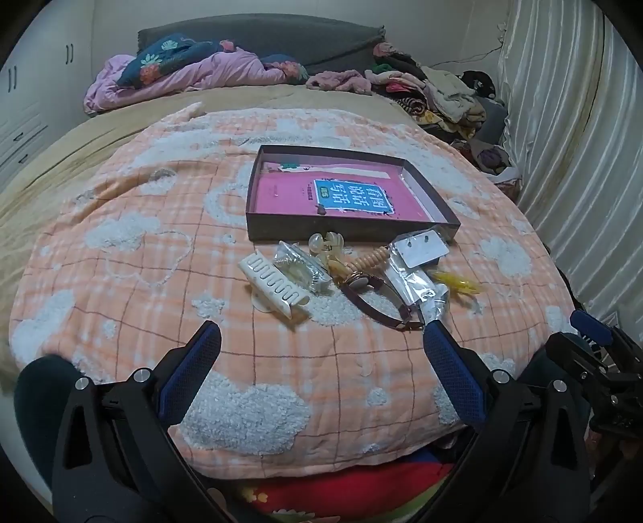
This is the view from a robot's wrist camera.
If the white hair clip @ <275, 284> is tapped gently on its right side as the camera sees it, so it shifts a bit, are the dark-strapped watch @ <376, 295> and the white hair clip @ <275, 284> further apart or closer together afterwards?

Further apart

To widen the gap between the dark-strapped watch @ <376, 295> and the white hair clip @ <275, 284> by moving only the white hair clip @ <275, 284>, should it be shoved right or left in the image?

Left

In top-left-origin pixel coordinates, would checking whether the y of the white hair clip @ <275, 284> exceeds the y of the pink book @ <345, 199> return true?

Yes

